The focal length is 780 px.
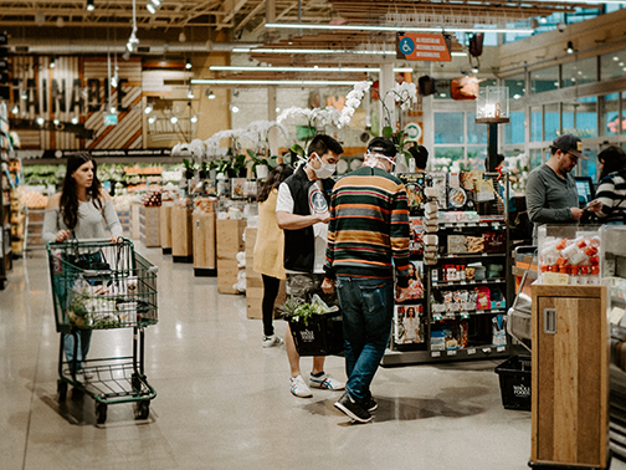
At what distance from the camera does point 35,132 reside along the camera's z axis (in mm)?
24329

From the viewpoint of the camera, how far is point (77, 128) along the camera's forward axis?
21.8 meters

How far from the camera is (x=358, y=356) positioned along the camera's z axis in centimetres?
479

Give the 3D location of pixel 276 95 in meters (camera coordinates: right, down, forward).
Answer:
(-1.12, -4.26, 23.72)

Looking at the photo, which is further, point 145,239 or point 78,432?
point 145,239

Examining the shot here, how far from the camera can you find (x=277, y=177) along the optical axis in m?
6.74

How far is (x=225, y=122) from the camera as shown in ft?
83.1

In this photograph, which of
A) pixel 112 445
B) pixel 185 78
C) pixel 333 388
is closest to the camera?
pixel 112 445

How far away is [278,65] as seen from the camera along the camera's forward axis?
15407 mm

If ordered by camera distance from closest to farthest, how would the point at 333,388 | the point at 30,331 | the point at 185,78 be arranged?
the point at 333,388 < the point at 30,331 < the point at 185,78

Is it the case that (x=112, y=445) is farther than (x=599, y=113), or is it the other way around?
(x=599, y=113)

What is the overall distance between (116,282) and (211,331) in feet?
9.74

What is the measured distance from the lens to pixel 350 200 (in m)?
4.64

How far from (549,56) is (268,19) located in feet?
27.1

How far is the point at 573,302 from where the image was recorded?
140 inches

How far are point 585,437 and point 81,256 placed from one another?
3.34m

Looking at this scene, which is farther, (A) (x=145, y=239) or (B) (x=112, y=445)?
(A) (x=145, y=239)

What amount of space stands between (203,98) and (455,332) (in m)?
20.8

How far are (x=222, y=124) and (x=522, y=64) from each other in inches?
375

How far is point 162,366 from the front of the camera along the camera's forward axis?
6203 mm

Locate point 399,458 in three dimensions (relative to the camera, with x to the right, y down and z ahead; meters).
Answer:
(0.45, 1.16, 4.07)

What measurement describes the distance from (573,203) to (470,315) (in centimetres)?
114

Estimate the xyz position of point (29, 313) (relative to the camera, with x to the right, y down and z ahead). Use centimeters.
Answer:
(-323, 90, 872)
